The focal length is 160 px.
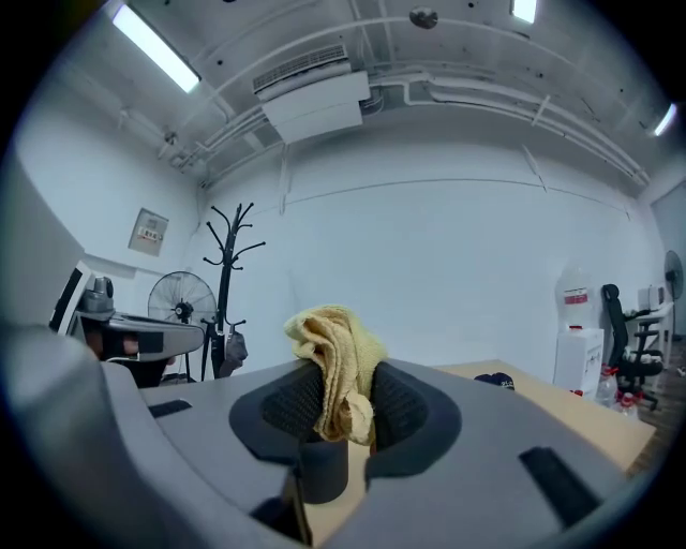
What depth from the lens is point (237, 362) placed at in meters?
0.724

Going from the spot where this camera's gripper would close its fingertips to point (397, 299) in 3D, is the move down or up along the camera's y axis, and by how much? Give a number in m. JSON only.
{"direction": "down", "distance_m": 0.123}

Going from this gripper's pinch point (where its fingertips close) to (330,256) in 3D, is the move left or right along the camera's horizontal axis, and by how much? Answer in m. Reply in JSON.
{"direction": "left", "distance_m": 0.128}

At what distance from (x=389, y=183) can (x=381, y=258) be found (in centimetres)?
72.9

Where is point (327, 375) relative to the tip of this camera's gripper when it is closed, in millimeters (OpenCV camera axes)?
(-5, 11, -13)

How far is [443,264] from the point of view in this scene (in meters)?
1.099

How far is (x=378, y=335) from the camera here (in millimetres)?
1113

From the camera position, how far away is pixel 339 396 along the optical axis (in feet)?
0.294

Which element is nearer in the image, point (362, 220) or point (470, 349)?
point (470, 349)

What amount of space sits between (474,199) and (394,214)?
0.735m

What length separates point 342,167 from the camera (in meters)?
1.521

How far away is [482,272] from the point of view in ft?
3.311

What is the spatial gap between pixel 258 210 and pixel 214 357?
159.4 cm

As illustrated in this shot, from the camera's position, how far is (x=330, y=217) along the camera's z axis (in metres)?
1.414

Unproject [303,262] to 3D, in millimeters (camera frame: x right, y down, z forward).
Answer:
(-375, -114, 1383)

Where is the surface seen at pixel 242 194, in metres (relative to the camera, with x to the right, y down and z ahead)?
(-1.406, -1.089, 1.841)

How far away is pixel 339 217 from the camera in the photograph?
139.2 cm

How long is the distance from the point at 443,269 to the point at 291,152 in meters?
2.261

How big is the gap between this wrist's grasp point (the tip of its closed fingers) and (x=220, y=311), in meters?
0.988

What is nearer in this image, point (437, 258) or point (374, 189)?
point (437, 258)

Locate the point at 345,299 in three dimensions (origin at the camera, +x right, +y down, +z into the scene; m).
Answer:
(-0.010, 0.187, 1.226)

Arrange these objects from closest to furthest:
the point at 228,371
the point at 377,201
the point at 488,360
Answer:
1. the point at 228,371
2. the point at 488,360
3. the point at 377,201

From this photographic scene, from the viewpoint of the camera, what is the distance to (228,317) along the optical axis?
148.1 cm

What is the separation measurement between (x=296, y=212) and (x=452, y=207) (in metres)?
1.437

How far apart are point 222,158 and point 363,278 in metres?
2.898

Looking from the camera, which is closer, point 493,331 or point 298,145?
point 493,331

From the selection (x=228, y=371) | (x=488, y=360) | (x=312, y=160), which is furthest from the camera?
(x=312, y=160)
